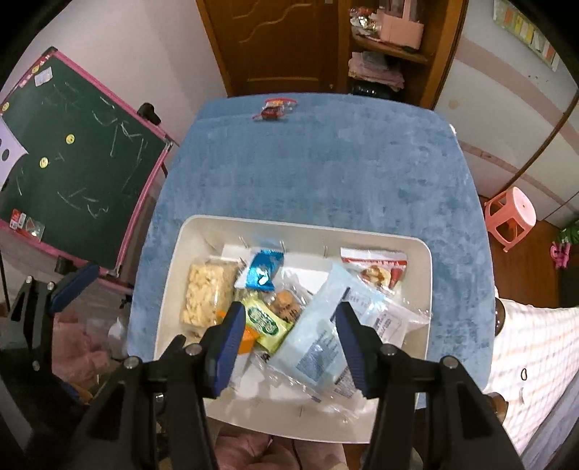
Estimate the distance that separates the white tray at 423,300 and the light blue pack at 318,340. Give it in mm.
About 131 millimeters.
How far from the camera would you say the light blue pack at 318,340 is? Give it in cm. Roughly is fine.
About 23 centimeters.
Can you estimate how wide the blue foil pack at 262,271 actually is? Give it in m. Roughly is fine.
About 0.04 meters.
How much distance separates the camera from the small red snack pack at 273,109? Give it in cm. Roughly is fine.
About 43 centimeters.
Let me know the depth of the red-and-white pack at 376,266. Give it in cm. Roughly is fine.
About 25 centimeters.
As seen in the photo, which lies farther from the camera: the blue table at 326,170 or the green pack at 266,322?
The blue table.
